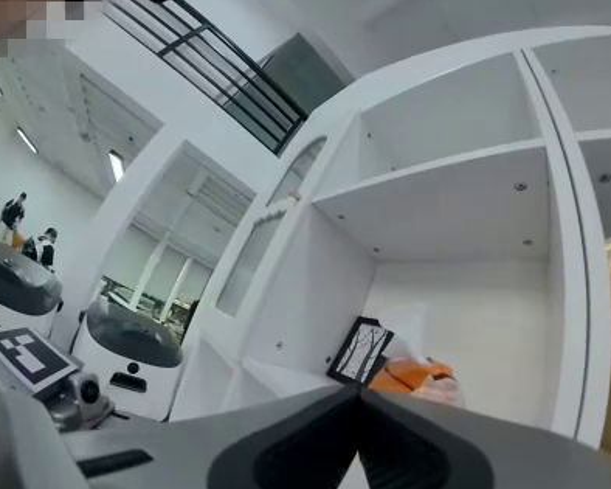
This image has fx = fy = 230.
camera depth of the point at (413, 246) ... 17 in.
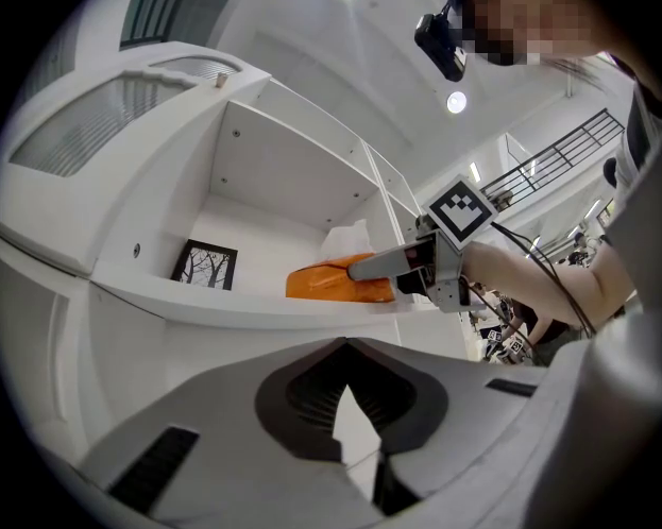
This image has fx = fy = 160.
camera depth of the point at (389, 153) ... 117 in.
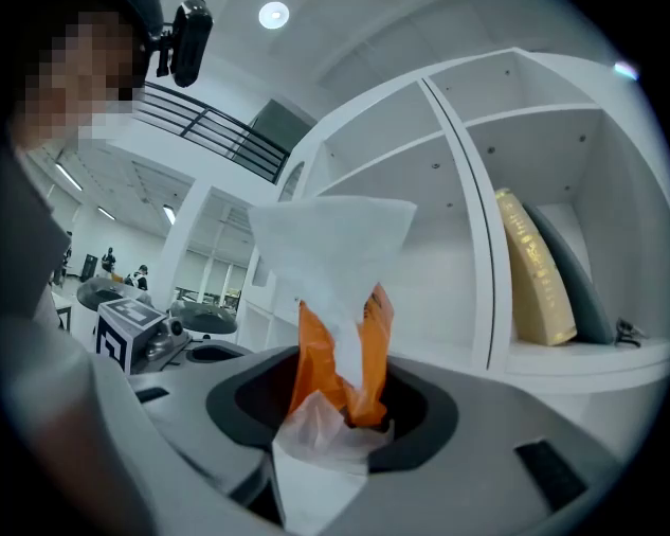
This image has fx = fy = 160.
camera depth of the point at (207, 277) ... 180 in.
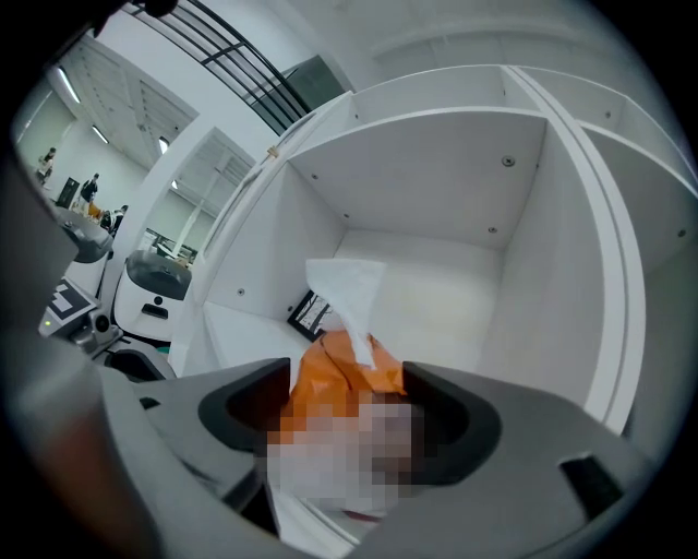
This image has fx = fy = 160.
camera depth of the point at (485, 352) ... 8 in.
